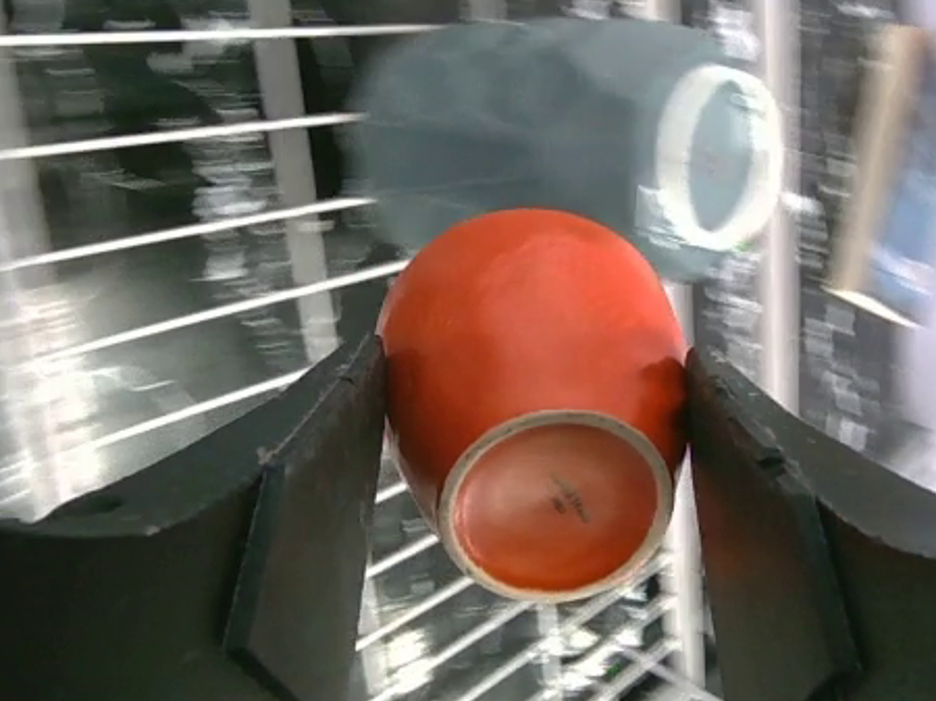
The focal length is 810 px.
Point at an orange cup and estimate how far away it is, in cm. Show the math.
Position in the image: (533, 335)
Endpoints: (532, 211), (532, 600)
Size in the image = 600 - 211 = 389 px
Real size ≈ 7.0 cm
Distance from the camera = focal length × real size / size in the image = 810 × 7.0 / 389 = 14.6 cm
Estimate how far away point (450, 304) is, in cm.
14.0
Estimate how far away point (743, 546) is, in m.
0.102
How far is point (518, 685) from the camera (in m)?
0.415
